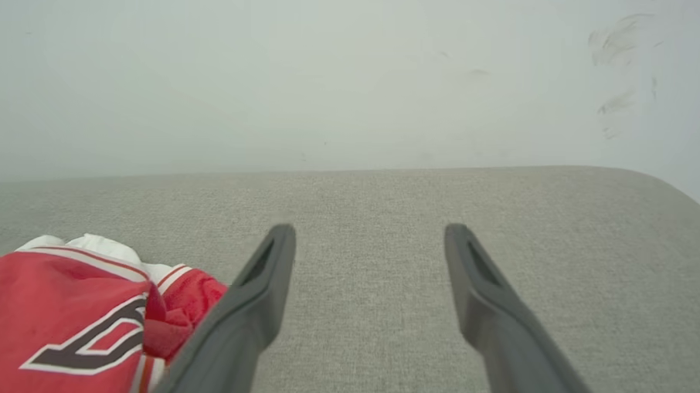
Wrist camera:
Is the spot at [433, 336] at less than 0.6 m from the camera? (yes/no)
yes
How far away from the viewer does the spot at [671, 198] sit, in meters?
0.37 m
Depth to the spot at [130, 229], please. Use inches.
14 in
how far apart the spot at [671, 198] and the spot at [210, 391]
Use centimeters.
47 cm
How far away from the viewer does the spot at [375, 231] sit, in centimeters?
33 cm
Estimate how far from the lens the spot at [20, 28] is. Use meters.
0.54 m
